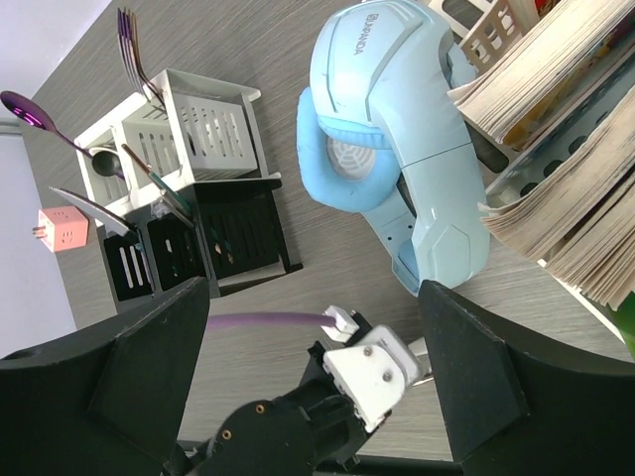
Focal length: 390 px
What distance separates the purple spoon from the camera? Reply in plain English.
Looks like 41.0 cm.
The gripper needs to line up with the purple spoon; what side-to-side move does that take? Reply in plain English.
It's 31.6 cm left.
